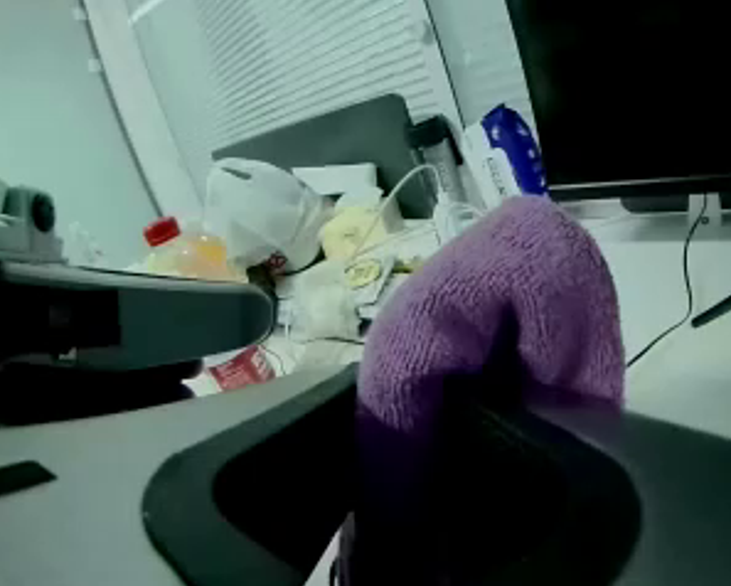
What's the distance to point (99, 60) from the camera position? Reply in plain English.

1665 millimeters or so.

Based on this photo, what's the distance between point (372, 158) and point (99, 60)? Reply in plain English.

Looks like 2156 millimeters.

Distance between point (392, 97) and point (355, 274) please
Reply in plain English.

They're about 305 millimeters apart.

